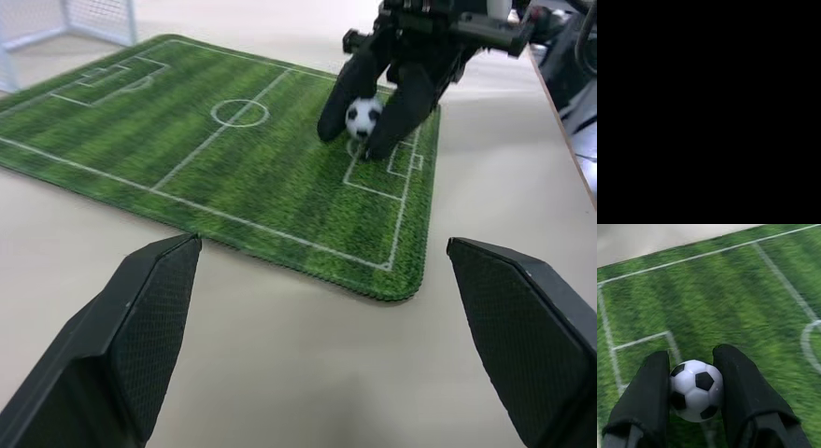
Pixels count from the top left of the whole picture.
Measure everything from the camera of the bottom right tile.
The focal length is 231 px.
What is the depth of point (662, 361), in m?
0.085
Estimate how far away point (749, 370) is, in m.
0.075
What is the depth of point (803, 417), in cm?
9.9
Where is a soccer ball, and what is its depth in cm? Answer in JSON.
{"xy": [696, 389], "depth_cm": 7.8}
